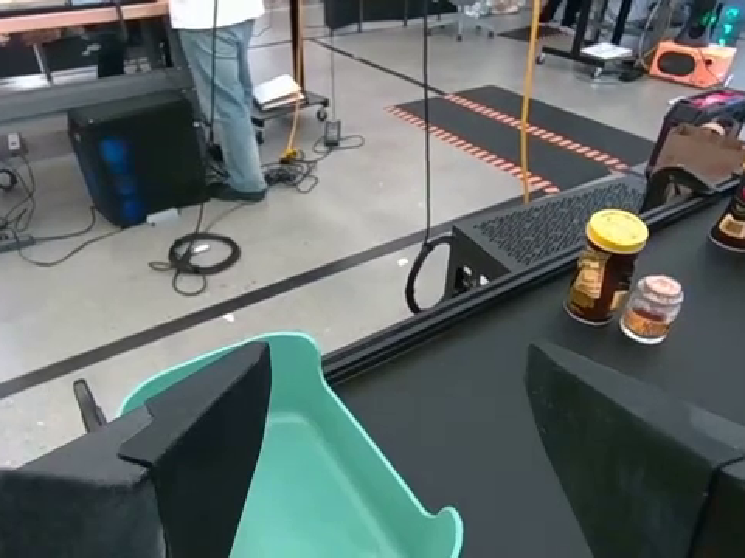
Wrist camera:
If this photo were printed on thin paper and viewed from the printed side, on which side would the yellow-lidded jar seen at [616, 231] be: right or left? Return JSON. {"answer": "right"}
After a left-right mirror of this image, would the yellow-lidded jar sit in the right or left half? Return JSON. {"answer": "left"}
